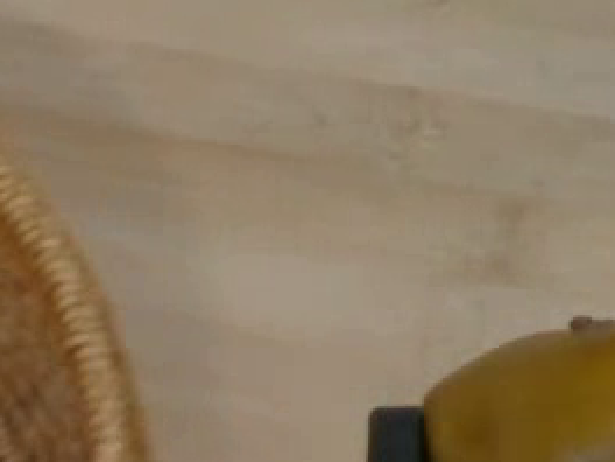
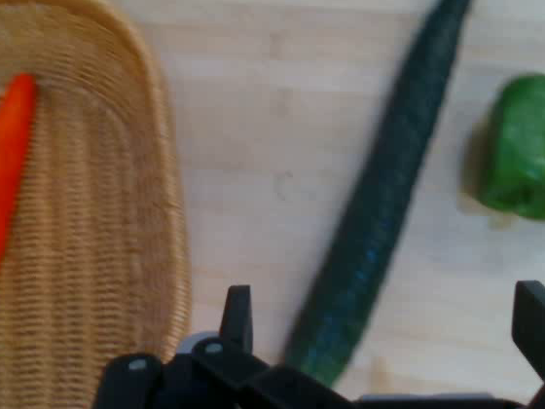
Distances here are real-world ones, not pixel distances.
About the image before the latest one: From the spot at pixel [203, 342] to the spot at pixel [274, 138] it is 5.9 cm.
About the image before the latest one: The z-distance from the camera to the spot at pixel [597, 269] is 34.6 cm.
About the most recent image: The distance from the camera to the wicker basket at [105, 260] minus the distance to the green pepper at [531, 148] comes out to 7.6 cm.
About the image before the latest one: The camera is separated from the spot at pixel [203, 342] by 36.1 cm.
